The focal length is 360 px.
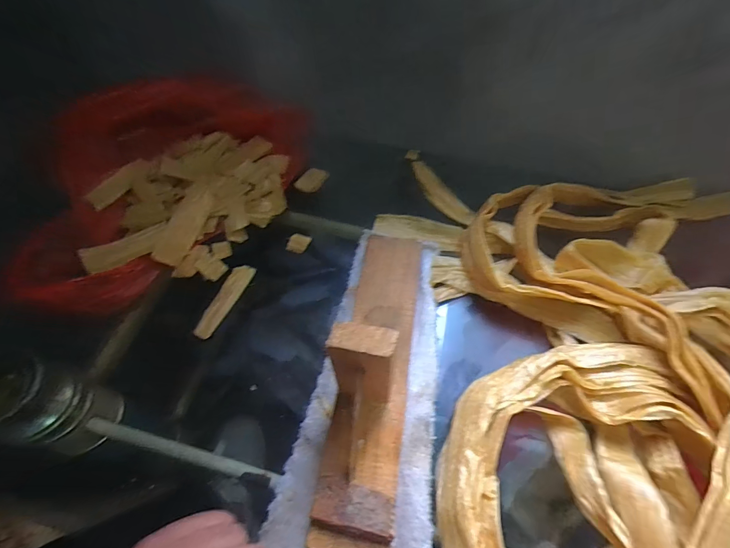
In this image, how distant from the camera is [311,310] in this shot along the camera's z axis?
14.63 inches

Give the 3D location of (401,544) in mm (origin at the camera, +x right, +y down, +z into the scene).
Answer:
(27, 197, 265)

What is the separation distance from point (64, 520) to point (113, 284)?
31.7 centimetres

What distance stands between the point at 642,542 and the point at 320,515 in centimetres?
22.7

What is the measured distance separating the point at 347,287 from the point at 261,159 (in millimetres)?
218

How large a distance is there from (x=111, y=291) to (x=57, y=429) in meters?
0.156

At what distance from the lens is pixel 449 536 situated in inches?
10.29

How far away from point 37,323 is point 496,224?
57.7 centimetres

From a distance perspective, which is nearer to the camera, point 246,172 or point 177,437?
point 246,172

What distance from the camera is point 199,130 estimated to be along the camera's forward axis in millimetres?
462

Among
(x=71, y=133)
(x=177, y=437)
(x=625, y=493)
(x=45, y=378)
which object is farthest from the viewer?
(x=177, y=437)

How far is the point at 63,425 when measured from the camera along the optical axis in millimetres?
381

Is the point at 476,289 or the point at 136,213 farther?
the point at 136,213

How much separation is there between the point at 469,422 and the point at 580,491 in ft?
0.285

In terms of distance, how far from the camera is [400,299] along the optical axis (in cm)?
36.0

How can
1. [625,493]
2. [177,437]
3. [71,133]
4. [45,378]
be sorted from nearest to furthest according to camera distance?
[625,493], [45,378], [71,133], [177,437]

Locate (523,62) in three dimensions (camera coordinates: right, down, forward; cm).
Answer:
(17.1, -22.7, 38.8)

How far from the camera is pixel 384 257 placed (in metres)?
0.380

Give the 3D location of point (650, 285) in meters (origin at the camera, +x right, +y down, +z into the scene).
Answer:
(0.299, 0.012, 0.375)

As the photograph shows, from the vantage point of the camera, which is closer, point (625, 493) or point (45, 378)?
point (625, 493)

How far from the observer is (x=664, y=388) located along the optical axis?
293 millimetres

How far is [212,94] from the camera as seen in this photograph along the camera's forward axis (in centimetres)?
48.9

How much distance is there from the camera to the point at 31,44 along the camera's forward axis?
0.390 meters
